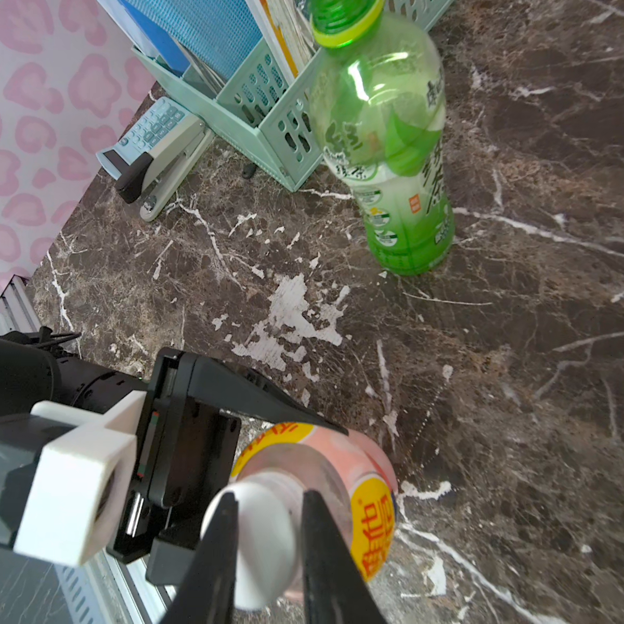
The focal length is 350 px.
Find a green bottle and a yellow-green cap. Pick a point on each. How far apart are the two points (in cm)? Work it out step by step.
Green bottle: pixel (376, 96), depth ~ 15.8 cm
Yellow-green cap: pixel (334, 33), depth ~ 14.5 cm
Difference across the image ~ 2.7 cm
Depth difference = 15.8 - 14.5 = 1.3 cm
Distance = sqrt(difference across the image**2 + depth difference**2) = sqrt(2.7**2 + 1.3**2) = 3.0 cm
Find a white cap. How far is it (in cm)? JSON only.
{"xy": [268, 492], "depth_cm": 10.1}
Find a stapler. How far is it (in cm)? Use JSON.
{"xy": [157, 152], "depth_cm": 47.0}
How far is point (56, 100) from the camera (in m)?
0.581
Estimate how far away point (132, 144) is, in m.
0.547
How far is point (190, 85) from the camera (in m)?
0.424
